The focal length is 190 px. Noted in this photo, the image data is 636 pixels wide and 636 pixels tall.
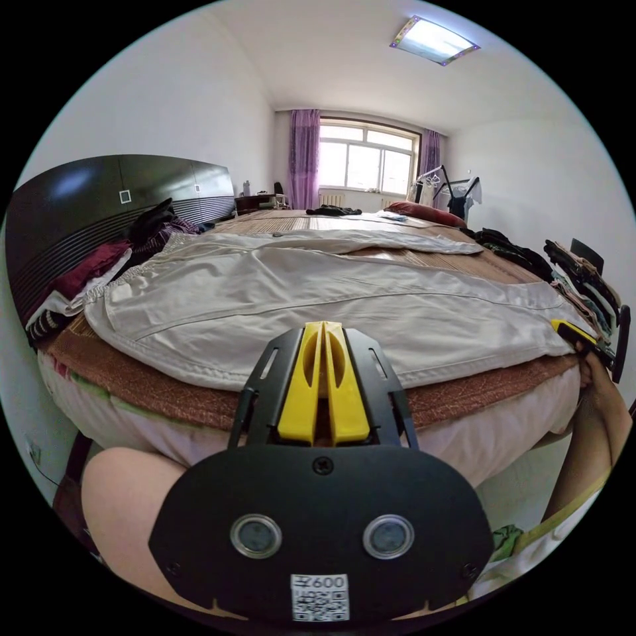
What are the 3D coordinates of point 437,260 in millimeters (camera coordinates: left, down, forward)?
(-528, -294, 735)

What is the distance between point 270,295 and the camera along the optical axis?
37.9 centimetres

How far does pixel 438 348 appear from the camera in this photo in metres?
0.26

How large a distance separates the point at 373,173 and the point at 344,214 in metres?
4.34

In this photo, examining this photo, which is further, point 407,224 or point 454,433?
point 407,224

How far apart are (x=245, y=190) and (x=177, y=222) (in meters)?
2.69

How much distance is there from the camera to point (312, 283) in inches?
17.26

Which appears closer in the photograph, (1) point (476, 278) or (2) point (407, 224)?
(1) point (476, 278)

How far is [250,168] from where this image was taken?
329.6 cm

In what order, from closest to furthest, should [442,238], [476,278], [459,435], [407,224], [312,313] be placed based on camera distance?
[459,435] → [312,313] → [476,278] → [442,238] → [407,224]

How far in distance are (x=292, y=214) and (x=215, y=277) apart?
5.476ft

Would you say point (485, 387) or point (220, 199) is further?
point (220, 199)

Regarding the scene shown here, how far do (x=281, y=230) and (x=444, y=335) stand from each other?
108.8 cm

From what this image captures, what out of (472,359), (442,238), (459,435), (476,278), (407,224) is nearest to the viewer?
(459,435)

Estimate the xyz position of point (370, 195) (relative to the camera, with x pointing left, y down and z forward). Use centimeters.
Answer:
(-144.5, -390.8, 479.1)

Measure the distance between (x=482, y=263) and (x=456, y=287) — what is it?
0.72m

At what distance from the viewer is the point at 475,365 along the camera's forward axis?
228 millimetres

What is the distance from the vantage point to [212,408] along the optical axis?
18.6 cm

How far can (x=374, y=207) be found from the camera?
4965mm

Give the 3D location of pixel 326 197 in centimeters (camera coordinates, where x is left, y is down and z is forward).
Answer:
(-14.0, -385.8, 493.8)

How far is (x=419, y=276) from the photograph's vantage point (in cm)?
50.3

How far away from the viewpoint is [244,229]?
3.654ft

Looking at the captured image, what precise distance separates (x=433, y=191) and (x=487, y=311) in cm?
495.4
